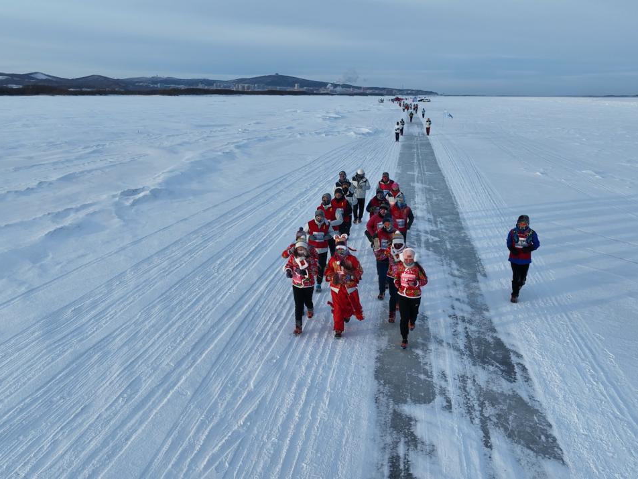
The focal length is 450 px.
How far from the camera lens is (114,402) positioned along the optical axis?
4.71m

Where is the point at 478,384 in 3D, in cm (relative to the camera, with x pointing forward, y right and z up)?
(515, 180, -163)

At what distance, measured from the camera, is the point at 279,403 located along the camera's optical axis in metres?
4.75

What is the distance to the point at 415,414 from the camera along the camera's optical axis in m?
4.65

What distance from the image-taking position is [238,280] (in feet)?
25.3

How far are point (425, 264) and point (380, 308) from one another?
1.96 metres

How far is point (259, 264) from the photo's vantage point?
8.39m

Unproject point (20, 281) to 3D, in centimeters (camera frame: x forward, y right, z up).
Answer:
(740, -500, -70)

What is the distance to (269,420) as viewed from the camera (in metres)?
4.51

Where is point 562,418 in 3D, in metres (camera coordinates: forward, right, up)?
(4.66, 2.47, -1.82)

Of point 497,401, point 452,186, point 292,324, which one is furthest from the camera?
point 452,186

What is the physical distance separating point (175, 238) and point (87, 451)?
5.95 metres

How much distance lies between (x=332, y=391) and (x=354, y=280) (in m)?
1.59

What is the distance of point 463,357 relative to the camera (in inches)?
222

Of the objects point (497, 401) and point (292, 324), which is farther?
point (292, 324)

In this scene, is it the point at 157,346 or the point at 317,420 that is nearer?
the point at 317,420

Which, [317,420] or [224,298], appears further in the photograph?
[224,298]

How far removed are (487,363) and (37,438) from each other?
4909 millimetres

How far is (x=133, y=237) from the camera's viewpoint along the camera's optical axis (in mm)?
9647

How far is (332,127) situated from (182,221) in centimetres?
2600

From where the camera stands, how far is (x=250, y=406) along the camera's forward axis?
4707mm

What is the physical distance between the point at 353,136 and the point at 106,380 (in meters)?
25.9

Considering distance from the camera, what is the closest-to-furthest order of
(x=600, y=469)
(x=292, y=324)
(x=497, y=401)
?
(x=600, y=469), (x=497, y=401), (x=292, y=324)
